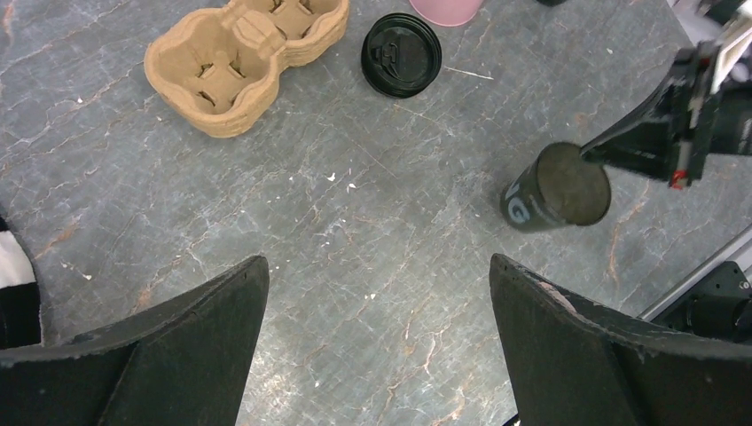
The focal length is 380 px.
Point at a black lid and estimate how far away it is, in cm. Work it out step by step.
Pixel: (400, 55)
Endpoints: (371, 84), (429, 27)
Apparent span = sqrt((429 - 371)^2 + (84 - 27)^2) = 81 px
Real span: about 9.8 cm
Distance = focal length * real span / apparent span = 380 * 9.8 / 81 = 46.0 cm
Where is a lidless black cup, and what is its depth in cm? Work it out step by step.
Pixel: (557, 197)
Endpoints: (526, 231), (591, 164)
Apparent span = sqrt((591 - 526)^2 + (231 - 164)^2) = 93 px
Real span: about 9.7 cm
Distance = focal length * real span / apparent span = 380 * 9.7 / 93 = 39.6 cm
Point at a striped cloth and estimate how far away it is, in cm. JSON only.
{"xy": [19, 288], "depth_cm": 34.7}
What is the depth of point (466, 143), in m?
0.488
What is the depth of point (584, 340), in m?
0.079
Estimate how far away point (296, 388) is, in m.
0.406
